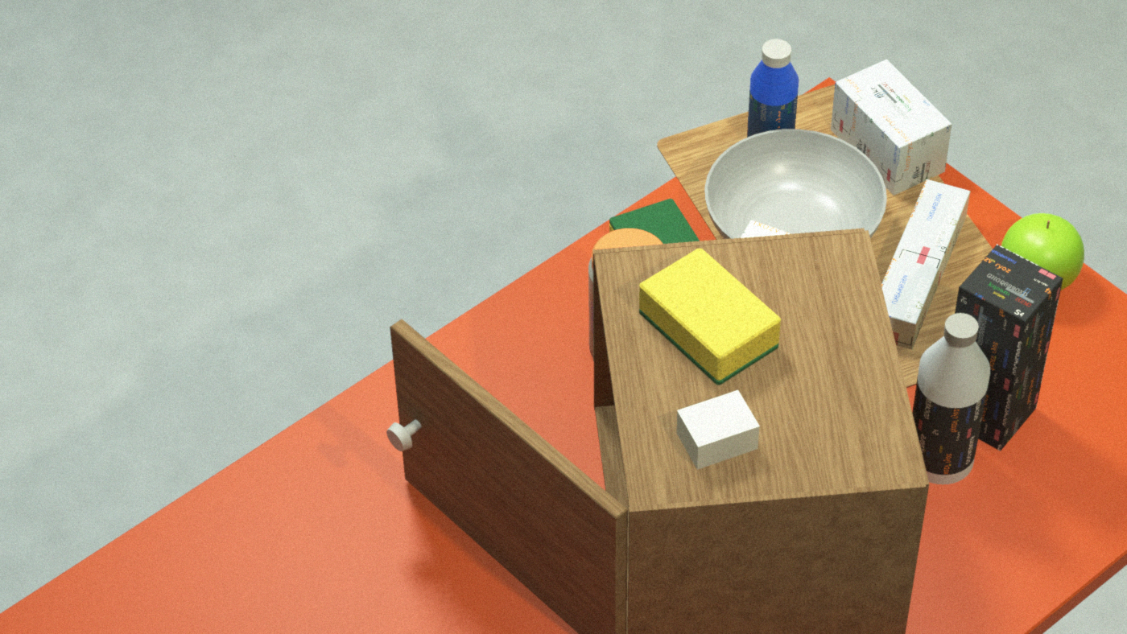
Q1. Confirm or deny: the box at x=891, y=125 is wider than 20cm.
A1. No

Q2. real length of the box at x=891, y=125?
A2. 14cm end to end.

